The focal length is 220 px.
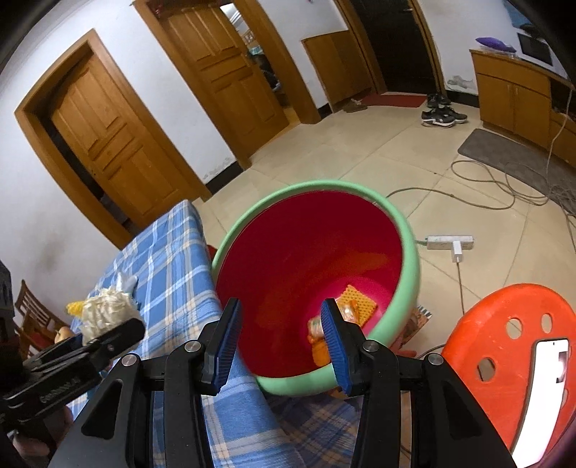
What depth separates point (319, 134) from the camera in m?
1.78

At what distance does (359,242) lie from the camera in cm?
31.8

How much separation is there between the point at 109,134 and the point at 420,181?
2384 millimetres

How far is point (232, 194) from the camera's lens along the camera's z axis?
1.70 m

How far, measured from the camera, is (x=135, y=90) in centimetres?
109.7

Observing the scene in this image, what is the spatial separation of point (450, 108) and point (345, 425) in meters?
1.91

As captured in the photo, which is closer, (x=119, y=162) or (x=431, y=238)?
(x=431, y=238)

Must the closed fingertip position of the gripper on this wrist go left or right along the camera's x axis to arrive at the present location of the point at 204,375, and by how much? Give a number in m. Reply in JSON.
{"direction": "left", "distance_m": 0.028}

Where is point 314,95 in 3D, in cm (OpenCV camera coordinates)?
(31.7, -152.4, 186.9)

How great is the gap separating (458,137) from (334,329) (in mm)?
1603

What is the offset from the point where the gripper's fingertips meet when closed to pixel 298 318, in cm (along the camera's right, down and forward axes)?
(2.9, 10.1, 27.6)

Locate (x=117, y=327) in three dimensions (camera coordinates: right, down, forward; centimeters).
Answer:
(-12.0, 5.8, 11.9)

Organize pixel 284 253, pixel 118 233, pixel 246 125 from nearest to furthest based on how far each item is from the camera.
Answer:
pixel 284 253, pixel 118 233, pixel 246 125

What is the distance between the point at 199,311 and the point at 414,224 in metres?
0.86

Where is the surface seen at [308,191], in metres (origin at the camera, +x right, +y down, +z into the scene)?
(0.033, -0.071, 0.284)

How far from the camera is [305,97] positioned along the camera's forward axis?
184.6cm

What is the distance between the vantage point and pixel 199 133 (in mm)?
1557

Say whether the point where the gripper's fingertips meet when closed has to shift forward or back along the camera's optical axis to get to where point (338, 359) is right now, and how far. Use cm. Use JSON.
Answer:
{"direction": "back", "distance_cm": 5.3}

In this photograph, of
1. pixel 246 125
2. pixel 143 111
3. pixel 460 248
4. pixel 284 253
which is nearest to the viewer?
pixel 284 253

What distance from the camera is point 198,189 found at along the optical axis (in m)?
1.81

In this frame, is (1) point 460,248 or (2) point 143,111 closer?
(1) point 460,248

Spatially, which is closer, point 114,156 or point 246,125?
point 114,156

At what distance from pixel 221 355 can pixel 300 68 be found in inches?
93.02

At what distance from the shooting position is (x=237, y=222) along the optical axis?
303 millimetres

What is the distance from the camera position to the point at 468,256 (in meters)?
0.58

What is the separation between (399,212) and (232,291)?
0.23m

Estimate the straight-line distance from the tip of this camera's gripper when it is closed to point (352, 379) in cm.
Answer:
7.1
